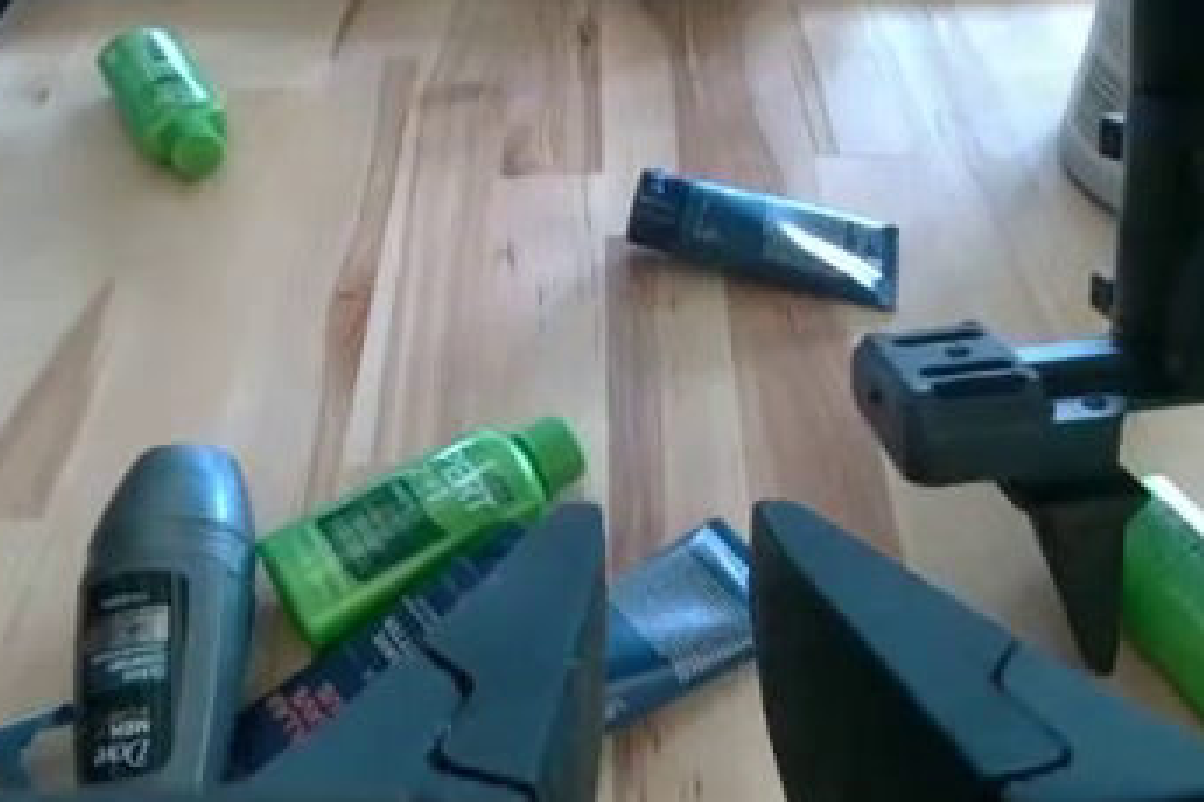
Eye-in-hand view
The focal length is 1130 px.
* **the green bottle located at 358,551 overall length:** 9.7 centimetres
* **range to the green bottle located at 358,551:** 31.9 centimetres
